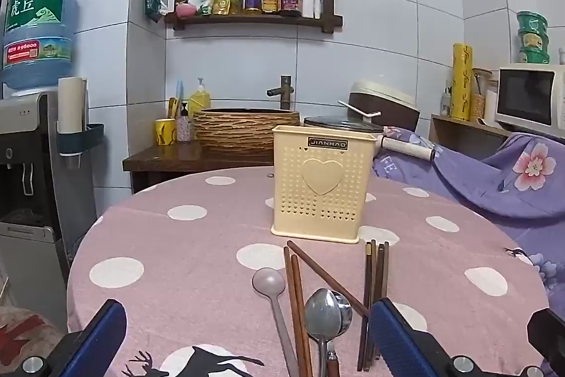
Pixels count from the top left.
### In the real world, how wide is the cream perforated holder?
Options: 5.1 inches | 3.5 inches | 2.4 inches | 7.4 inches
5.1 inches

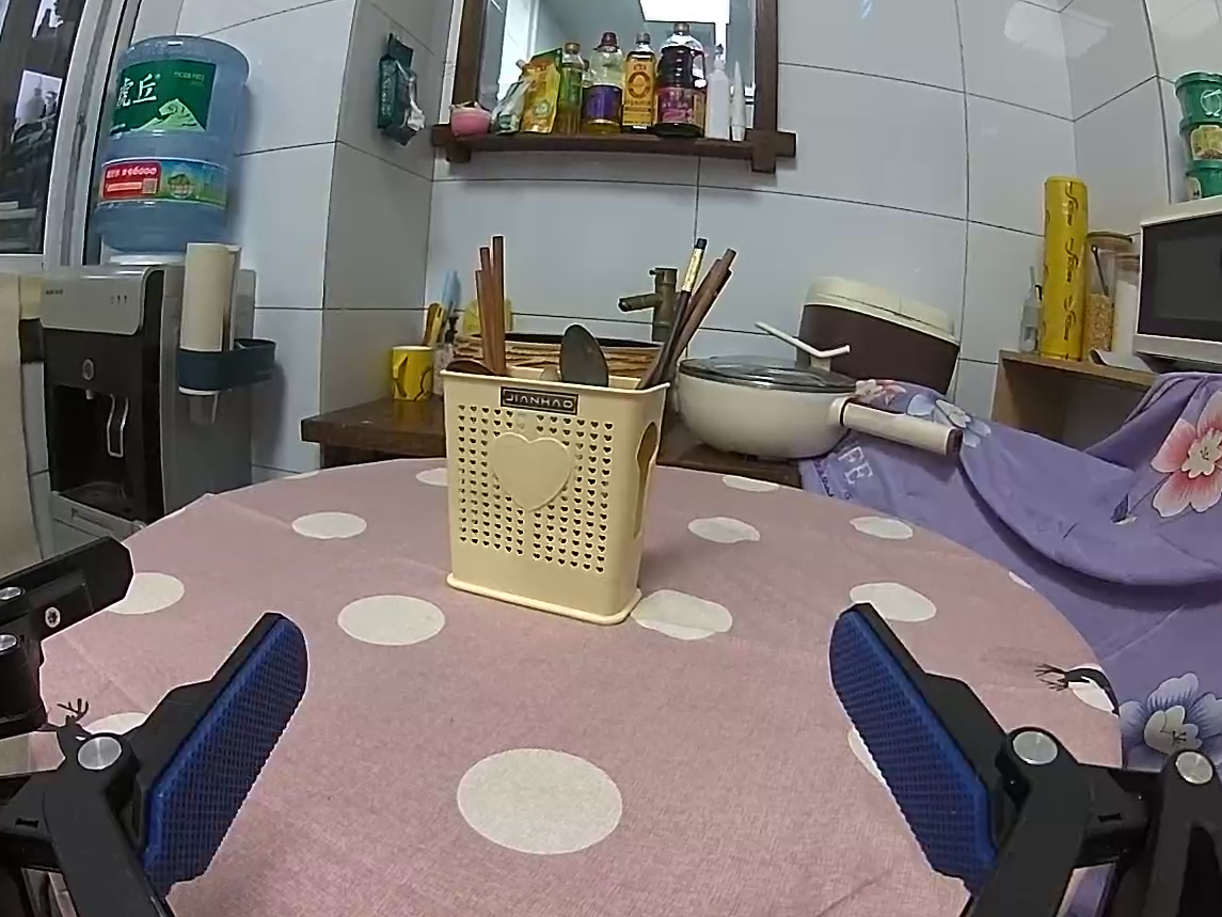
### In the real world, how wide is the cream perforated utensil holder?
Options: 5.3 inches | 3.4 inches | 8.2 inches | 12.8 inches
5.3 inches

